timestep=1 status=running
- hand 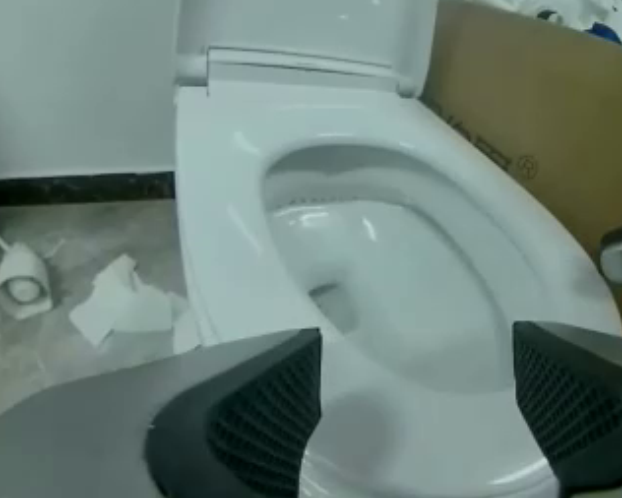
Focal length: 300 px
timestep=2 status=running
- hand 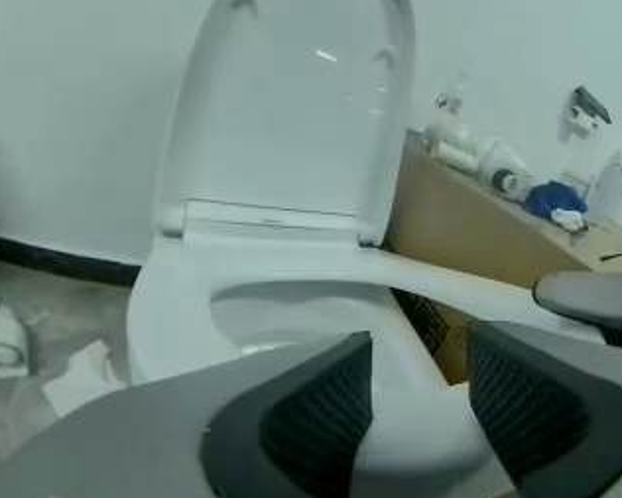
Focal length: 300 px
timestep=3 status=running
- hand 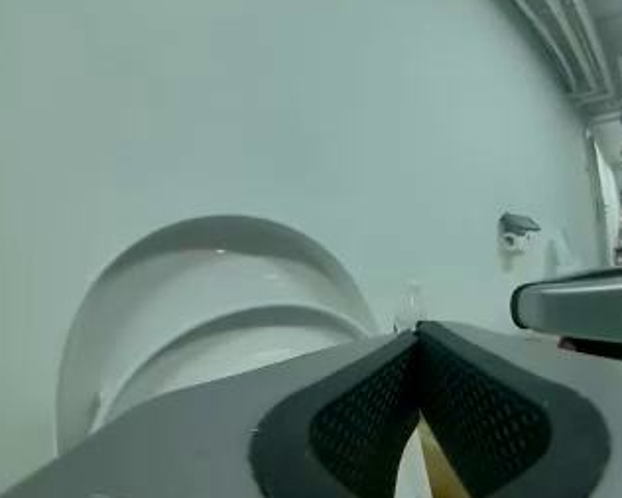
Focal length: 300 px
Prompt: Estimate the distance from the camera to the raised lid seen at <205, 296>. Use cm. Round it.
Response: approx. 31 centimeters

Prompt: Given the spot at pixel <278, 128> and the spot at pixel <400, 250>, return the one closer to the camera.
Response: the spot at pixel <278, 128>

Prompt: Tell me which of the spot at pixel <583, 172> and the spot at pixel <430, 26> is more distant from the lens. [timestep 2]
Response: the spot at pixel <583, 172>

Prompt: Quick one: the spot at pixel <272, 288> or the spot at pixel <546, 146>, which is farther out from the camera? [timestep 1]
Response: the spot at pixel <546, 146>

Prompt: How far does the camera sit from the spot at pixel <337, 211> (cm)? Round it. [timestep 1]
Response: approx. 48 centimeters

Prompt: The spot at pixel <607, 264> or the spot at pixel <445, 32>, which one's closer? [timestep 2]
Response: the spot at pixel <607, 264>

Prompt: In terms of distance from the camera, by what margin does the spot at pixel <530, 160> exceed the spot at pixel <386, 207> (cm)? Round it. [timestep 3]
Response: approx. 57 centimeters

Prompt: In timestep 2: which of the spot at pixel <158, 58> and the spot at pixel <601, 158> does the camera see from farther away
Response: the spot at pixel <601, 158>

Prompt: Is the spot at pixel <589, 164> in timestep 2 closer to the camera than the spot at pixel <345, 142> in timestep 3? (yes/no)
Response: no

